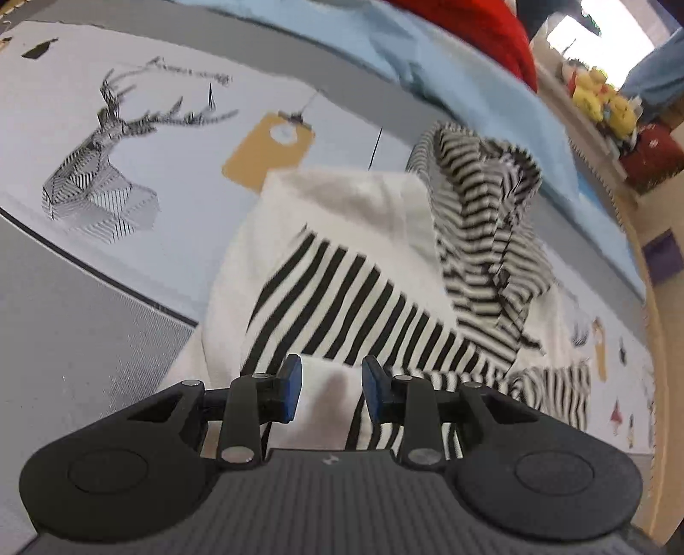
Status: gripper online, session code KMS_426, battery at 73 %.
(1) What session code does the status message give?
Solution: KMS_426
(2) Distance of the point seen at (449,73) from the lens?
Solution: 44.1 centimetres
(3) Find the real distance, not the image one, between the striped hood seen at (484,205) and the point seen at (329,385).
Solution: 26.4 centimetres
(4) Work out how far the small white hoodie seen at (342,212) is from the point seen at (449,73).
Solution: 40.3 centimetres
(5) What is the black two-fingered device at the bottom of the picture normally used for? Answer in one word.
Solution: Gripping
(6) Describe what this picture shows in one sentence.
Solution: A black two-fingered gripper is held over a white garment with black stripes, which lies on a grey and white printed fabric.
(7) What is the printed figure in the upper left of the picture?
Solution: A deer with antlers
